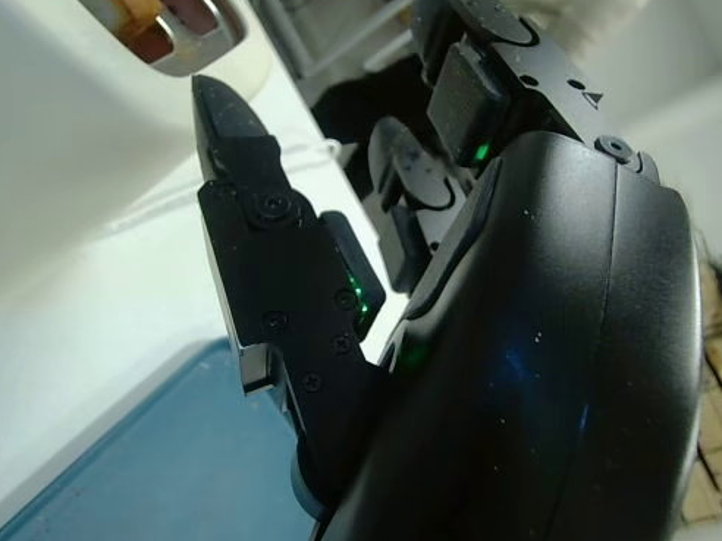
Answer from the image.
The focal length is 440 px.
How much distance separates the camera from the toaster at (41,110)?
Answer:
around 124 millimetres
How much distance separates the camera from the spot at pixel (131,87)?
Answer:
around 122 millimetres
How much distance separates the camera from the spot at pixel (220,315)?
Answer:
around 324 millimetres
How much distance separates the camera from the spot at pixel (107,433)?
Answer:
around 236 millimetres
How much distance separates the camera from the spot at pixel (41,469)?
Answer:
around 208 millimetres
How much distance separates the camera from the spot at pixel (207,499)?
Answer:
around 263 millimetres
